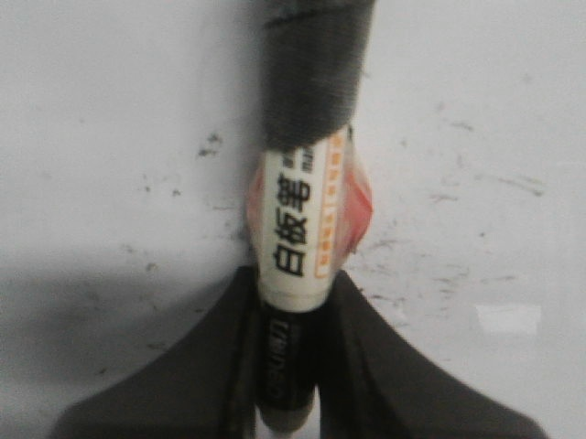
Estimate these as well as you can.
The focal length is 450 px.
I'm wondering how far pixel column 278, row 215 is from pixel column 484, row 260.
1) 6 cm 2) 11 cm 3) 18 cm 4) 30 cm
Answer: 1
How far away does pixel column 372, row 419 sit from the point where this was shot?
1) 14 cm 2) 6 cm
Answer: 2
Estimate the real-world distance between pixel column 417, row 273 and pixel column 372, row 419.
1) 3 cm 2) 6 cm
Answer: 2
